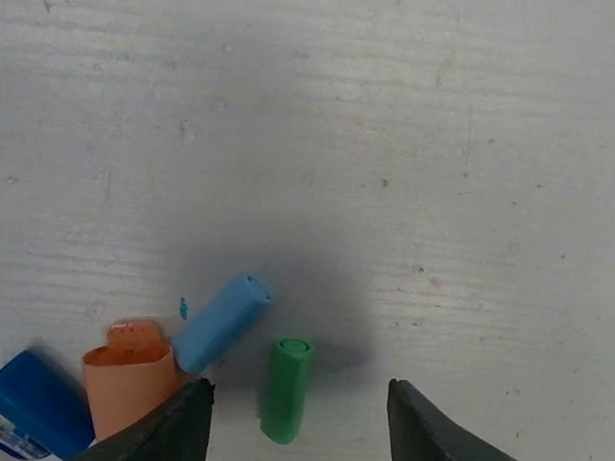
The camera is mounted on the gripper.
**From the fingertips, how far forward (along the gripper axis) is the blue highlighter located at column 225, row 319?
A) 1.5 inches
B) 0.9 inches
C) 0.5 inches
D) 2.7 inches**
C)

**Relative to my gripper, is the blue highlighter located at column 225, row 319 on the left or the right?
A) right
B) left**
B)

